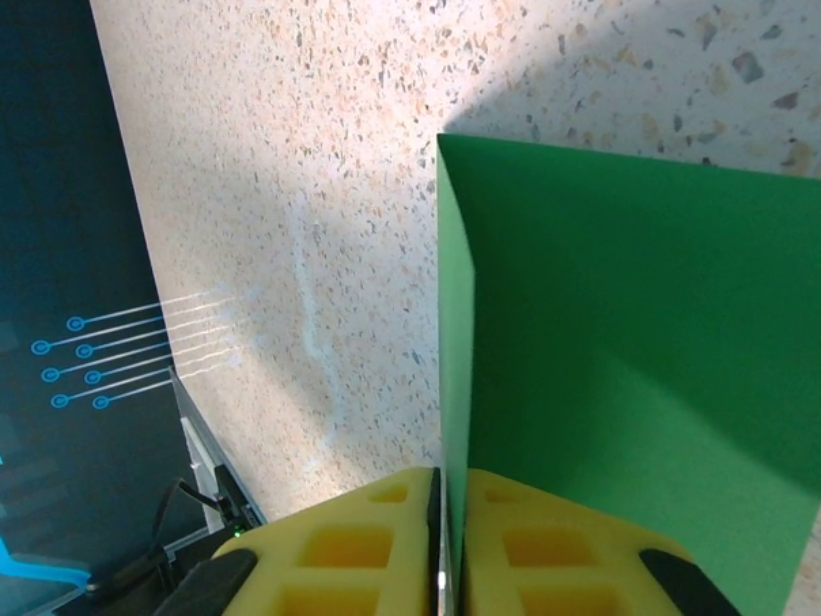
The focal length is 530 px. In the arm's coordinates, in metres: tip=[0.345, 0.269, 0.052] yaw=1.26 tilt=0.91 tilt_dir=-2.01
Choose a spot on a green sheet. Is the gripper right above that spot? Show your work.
Green sheet: pixel (662, 363)
Where the gripper would land: (576, 419)
Gap right in the image ≈ 0.015 m
Gap up in the image ≈ 0.018 m
Image right, in the arm's axes = (cos(yaw), sin(yaw)) = (cos(1.26), sin(1.26)) = (0.306, 0.952)
Image up, in the arm's axes = (-sin(yaw), cos(yaw)) = (-0.952, 0.306)
Move = gap right · image right + gap up · image up = 0.015 · (0.306, 0.952) + 0.018 · (-0.952, 0.306) = (-0.013, 0.020) m
New position = tip + move = (0.345, 0.269) + (-0.013, 0.020) = (0.332, 0.289) m
Length of the move = √((-0.013)² + 0.020²) = 0.024 m
Lined up (within 0.02 m)? 0.024 ≥ 0.02, so no
